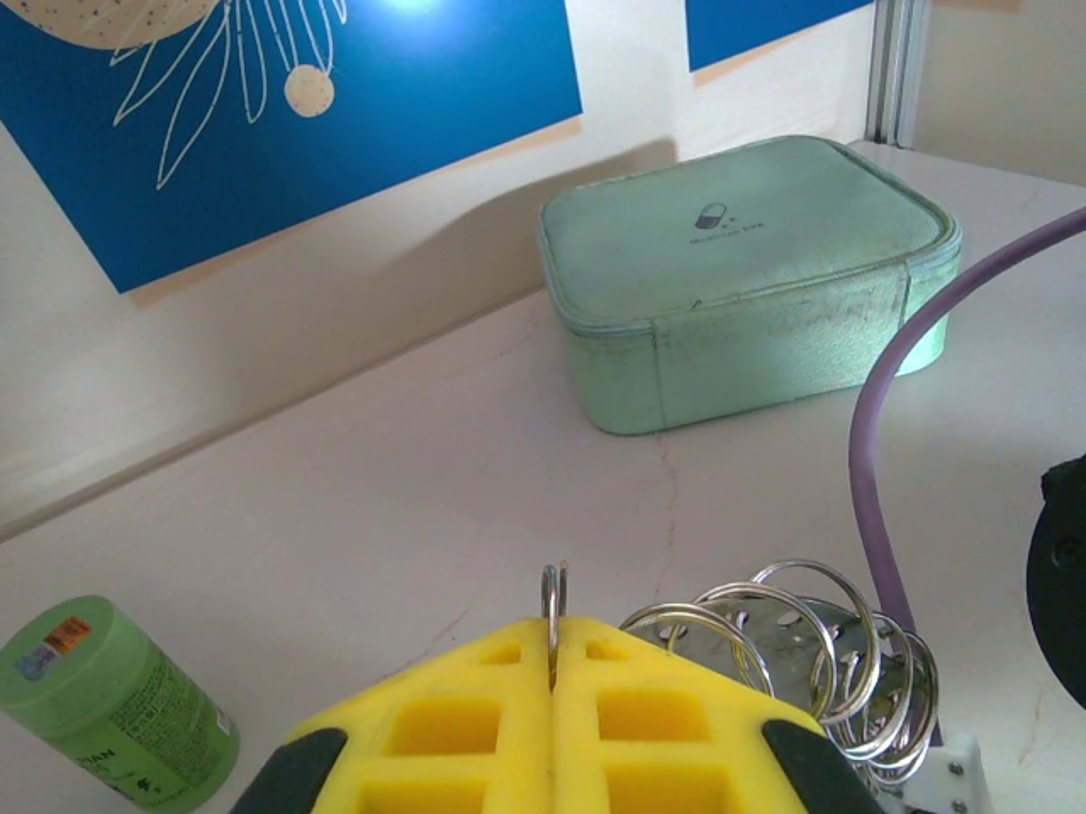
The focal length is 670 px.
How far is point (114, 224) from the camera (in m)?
0.47
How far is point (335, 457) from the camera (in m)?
0.50
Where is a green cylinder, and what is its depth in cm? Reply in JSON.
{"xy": [85, 679], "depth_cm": 25.4}
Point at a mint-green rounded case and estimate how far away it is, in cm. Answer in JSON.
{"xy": [744, 278], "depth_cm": 40.7}
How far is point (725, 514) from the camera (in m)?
0.38
